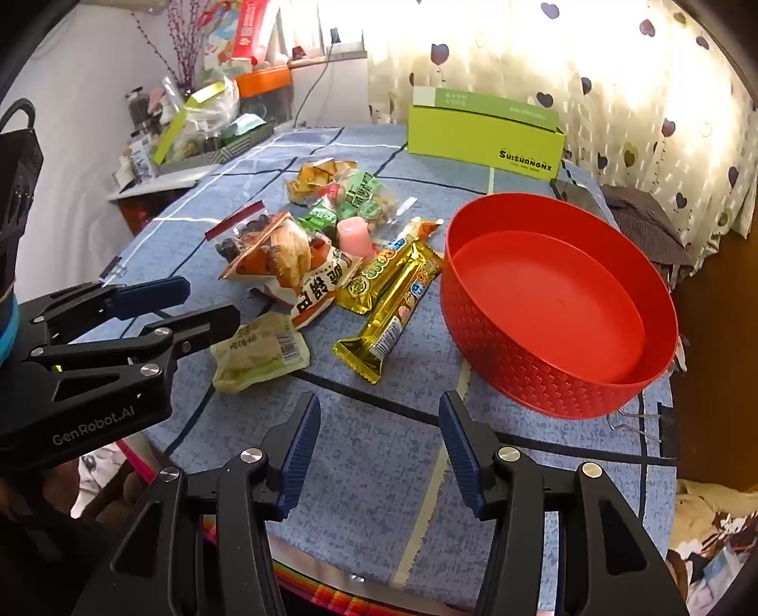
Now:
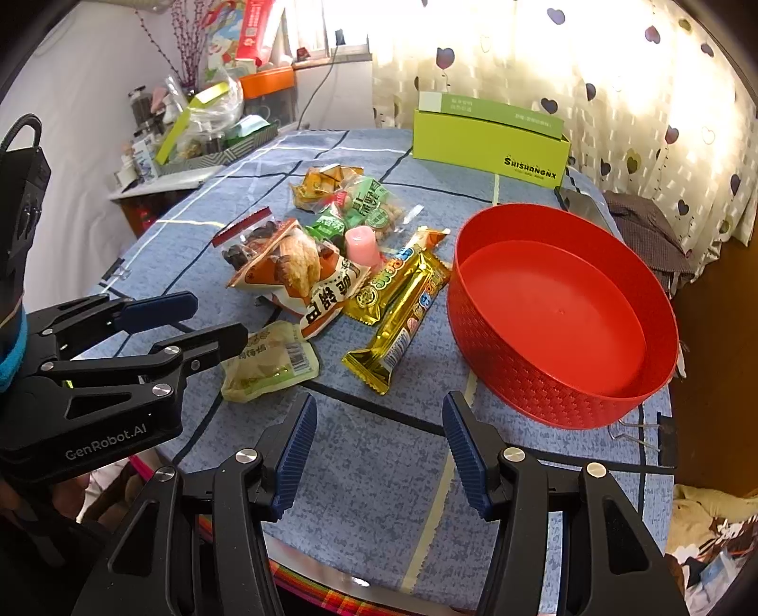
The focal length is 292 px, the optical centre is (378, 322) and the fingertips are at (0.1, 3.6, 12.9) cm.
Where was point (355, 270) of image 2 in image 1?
[346, 260]
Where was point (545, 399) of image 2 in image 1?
[540, 386]
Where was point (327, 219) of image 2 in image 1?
[319, 211]
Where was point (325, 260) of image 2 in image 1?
[316, 250]
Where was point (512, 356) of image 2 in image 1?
[506, 343]
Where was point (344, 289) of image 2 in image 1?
[335, 279]
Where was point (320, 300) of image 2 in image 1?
[311, 290]
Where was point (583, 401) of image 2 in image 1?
[580, 387]
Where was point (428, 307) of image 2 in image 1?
[420, 296]
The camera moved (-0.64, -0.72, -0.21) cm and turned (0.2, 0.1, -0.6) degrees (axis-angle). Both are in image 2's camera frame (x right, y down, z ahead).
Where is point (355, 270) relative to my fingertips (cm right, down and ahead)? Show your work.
Same point in image 1: (346, 260)
Lens distortion: small
With the camera's turn undone = (346, 260) rotated by (-0.2, -0.1, 0.6) degrees = (346, 261)
Disparity in x = 346 − 355 = -9 px, too small to triangulate
Depth by eye ≈ 22.9 cm
Right of the camera = (x − centre x) × depth / focal length = (355 − 378) × 22.9 / 292 = -1.8 cm
Down from the camera = (y − centre y) × depth / focal length = (270 − 322) × 22.9 / 292 = -4.1 cm
From the fingertips = (right, down, depth) − fingertips = (-1.8, -4.1, 22.9) − (0.1, 3.6, 12.9) = (-1.9, -7.7, 10.0) cm
Between the fingers? no
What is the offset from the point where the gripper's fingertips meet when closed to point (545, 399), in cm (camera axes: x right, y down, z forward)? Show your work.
Same point in image 1: (540, 386)
Lens distortion: too large to triangulate
Depth by eye ≈ 14.7 cm
Right of the camera ≈ 9.8 cm
Down from the camera ≈ 4.5 cm
From the fingertips = (right, down, depth) − fingertips = (9.8, 4.5, 14.7) − (0.1, 3.6, 12.9) = (9.7, 0.9, 1.8) cm
Between the fingers? no
